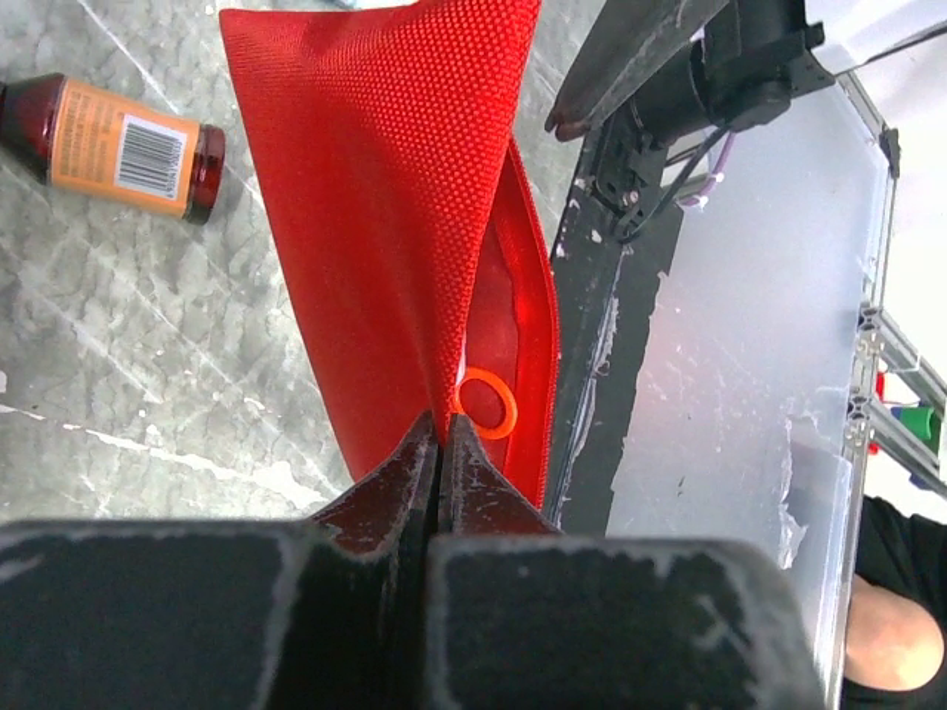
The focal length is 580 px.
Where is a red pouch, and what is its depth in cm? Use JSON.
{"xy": [379, 111], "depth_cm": 10.8}
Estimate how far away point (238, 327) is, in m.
0.290
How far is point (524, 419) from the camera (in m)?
0.195
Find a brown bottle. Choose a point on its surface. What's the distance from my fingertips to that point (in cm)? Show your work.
Where the fingertips would meet: at (476, 432), depth: about 14.9 cm
Brown bottle: at (83, 139), depth: about 22.0 cm
Forward = object depth - fingertip depth = 22.0 - 14.9 = 7.1 cm
Right of the fingertips: about -15.0 cm
Down from the fingertips: about -10.3 cm
Total distance = sqrt(forward^2 + right^2 + down^2) = sqrt(7.1^2 + (-15.0)^2 + (-10.3)^2) = 19.5 cm
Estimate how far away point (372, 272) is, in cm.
13.8
